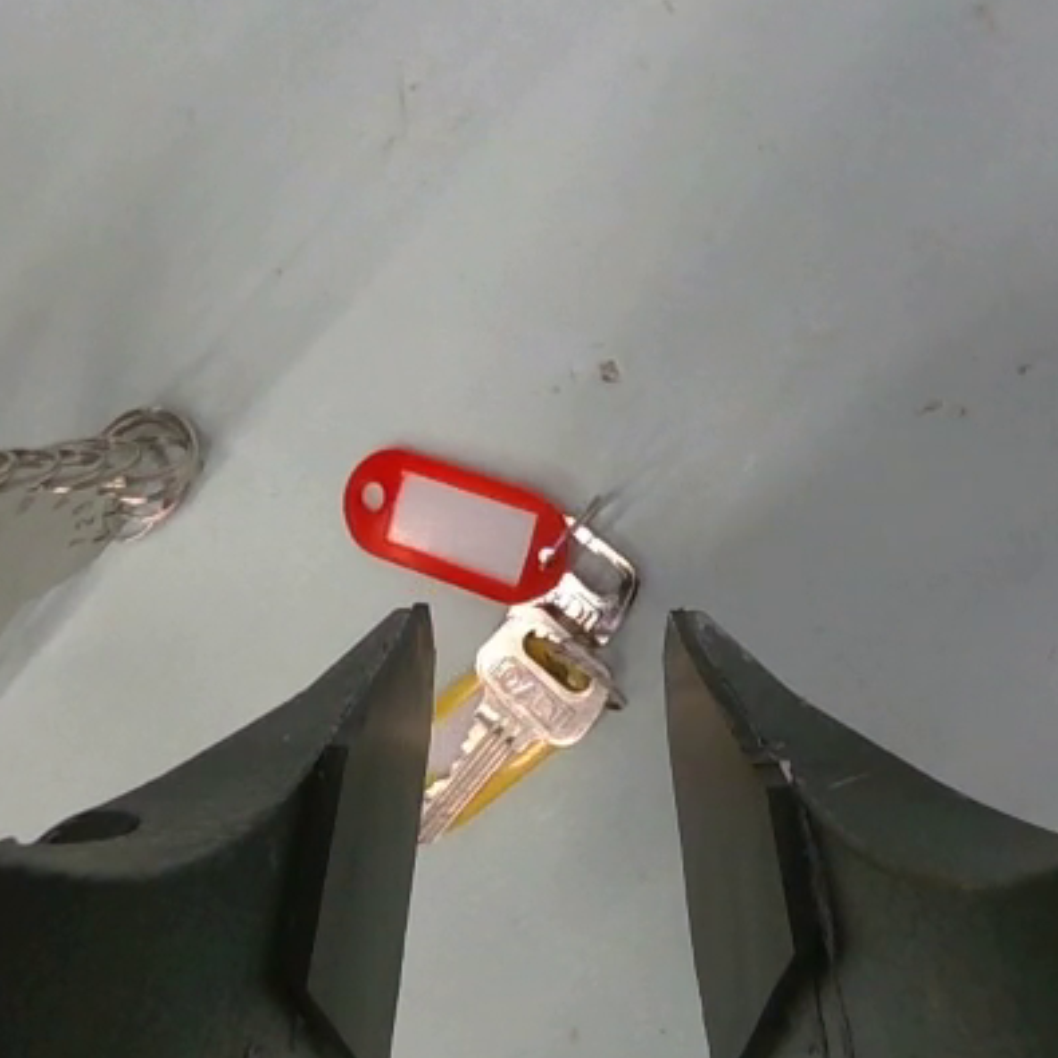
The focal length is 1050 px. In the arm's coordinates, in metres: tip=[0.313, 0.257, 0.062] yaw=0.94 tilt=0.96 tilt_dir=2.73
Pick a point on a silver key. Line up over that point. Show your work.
Silver key: at (550, 678)
Spot straight below the gripper: (627, 610)
Offset right in the picture ≈ -0.014 m
Offset up in the picture ≈ -0.013 m
Picture right, in the arm's axes = (cos(yaw), sin(yaw)) = (cos(0.94), sin(0.94)) = (0.590, 0.808)
Picture up, in the arm's axes = (-sin(yaw), cos(yaw)) = (-0.808, 0.590)
Move = offset right × picture right + offset up × picture up = -0.014 × (0.590, 0.808) + (-0.013) × (-0.808, 0.590) = (0.002, -0.019) m
Goal = tip + move = (0.313, 0.257) + (0.002, -0.019) = (0.315, 0.238) m
Distance to move = √(0.002² + (-0.019)²) = 0.019 m
Lined up before moving (within 0.02 m)? 0.019 < 0.02, so yes
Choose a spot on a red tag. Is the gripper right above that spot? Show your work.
Red tag: at (459, 520)
Spot straight below the gripper: (627, 610)
Offset right in the picture ≈ -0.032 m
Offset up in the picture ≈ 0.016 m
Picture right, in the arm's axes = (cos(yaw), sin(yaw)) = (cos(0.94), sin(0.94)) = (0.590, 0.808)
Picture up, in the arm's axes = (-sin(yaw), cos(yaw)) = (-0.808, 0.590)
Move = offset right × picture right + offset up × picture up = -0.032 × (0.590, 0.808) + 0.016 × (-0.808, 0.590) = (-0.032, -0.016) m
Goal = tip + move = (0.313, 0.257) + (-0.032, -0.016) = (0.281, 0.241) m
Distance to move = √((-0.032)² + (-0.016)²) = 0.036 m
Lined up (within 0.02 m)? 0.036 ≥ 0.02, so no
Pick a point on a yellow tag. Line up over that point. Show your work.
Yellow tag: at (520, 767)
Spot straight below the gripper: (627, 610)
Offset right in the picture ≈ -0.021 m
Offset up in the picture ≈ -0.030 m
Picture right, in the arm's axes = (cos(yaw), sin(yaw)) = (cos(0.94), sin(0.94)) = (0.590, 0.808)
Picture up, in the arm's axes = (-sin(yaw), cos(yaw)) = (-0.808, 0.590)
Move = offset right × picture right + offset up × picture up = -0.021 × (0.590, 0.808) + (-0.030) × (-0.808, 0.590) = (0.012, -0.035) m
Goal = tip + move = (0.313, 0.257) + (0.012, -0.035) = (0.325, 0.222) m
Distance to move = √(0.012² + (-0.035)²) = 0.037 m
Lined up before moving (within 0.02 m)? 0.037 ≥ 0.02, so no
